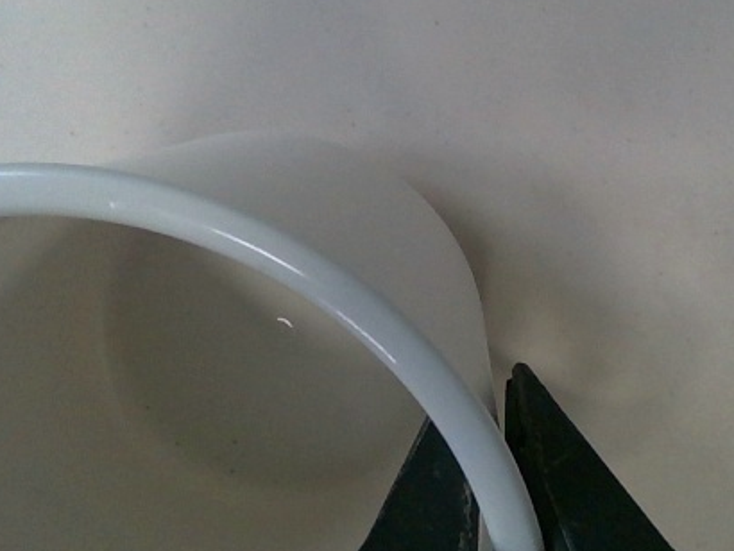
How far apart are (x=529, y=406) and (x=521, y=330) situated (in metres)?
0.068

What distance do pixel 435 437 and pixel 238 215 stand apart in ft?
0.114

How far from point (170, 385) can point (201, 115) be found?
0.058 meters

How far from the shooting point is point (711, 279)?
0.152 metres

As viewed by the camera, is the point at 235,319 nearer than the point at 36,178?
No

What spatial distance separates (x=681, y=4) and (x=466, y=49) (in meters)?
0.047

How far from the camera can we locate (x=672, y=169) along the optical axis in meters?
0.149

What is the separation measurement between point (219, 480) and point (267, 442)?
13 mm

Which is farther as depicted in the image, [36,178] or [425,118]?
[425,118]

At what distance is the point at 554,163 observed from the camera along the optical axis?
0.492 feet

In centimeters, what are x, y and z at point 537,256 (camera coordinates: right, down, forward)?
(3.8, -0.4, 15.4)

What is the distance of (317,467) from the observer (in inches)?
6.24

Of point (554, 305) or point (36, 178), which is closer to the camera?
point (36, 178)

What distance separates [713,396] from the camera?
0.157 metres

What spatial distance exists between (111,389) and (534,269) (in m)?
0.092

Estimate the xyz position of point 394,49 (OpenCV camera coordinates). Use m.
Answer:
(0.006, -0.048, 0.148)

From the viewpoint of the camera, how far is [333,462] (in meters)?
0.158

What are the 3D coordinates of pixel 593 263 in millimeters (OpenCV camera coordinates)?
(50, -3, 153)

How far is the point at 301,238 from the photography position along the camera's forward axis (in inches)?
2.53

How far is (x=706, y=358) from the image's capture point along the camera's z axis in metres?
0.155

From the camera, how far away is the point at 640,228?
15.1cm
